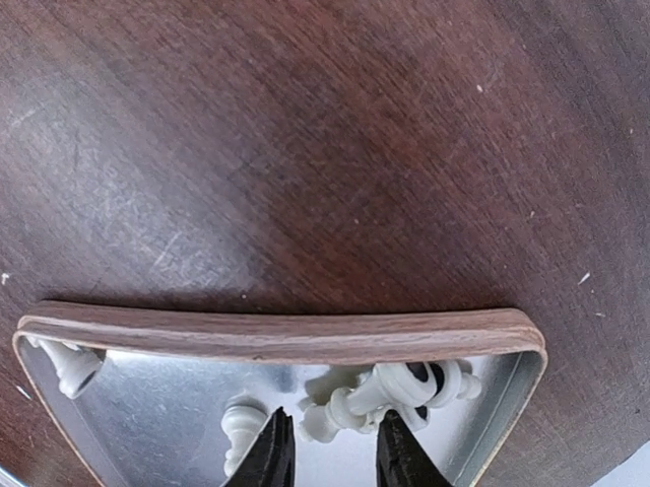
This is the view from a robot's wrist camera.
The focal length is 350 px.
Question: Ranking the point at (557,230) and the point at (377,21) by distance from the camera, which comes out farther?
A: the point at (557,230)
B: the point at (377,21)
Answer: A

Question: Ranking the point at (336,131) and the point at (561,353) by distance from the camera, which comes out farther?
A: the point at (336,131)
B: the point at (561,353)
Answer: B

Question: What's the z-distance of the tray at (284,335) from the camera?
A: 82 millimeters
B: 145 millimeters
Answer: A

